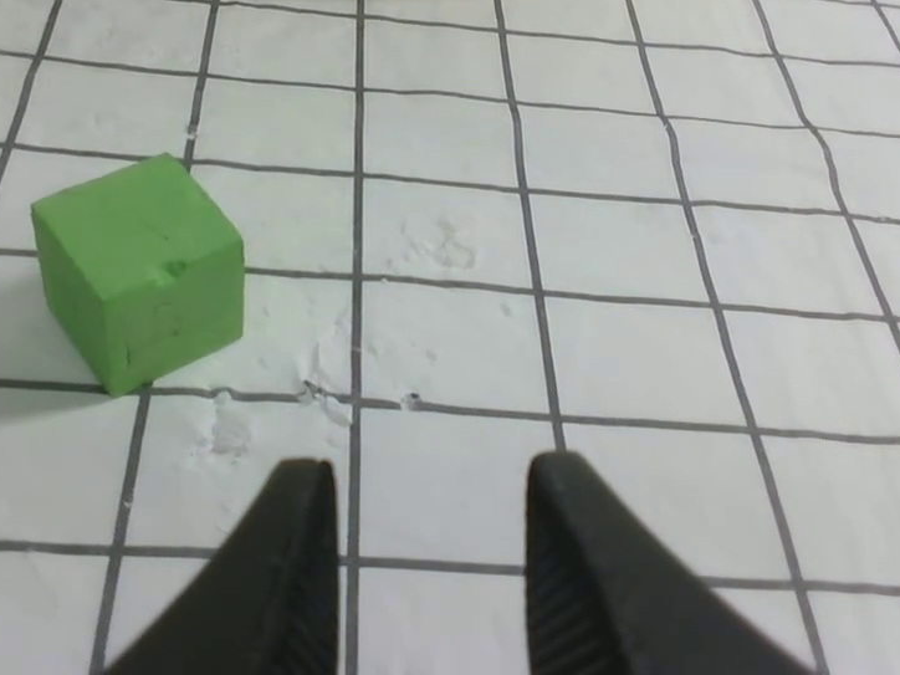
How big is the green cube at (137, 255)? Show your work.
Real size ≈ 4.6 cm
Edge pixels: (100, 178), (188, 362)
Apparent size = sqrt((188 - 100)^2 + (362 - 178)^2) = 204 px
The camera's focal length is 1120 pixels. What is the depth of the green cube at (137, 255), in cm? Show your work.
Distance = focal length * real size / apparent size = 1120 * 4.6 / 204 = 25.3 cm
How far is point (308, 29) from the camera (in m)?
0.364
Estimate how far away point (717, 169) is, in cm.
33.6
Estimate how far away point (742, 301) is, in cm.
29.7
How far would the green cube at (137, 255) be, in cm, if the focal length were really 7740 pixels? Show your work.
Distance = focal length * real size / apparent size = 7740 * 4.6 / 204 = 174.5 cm
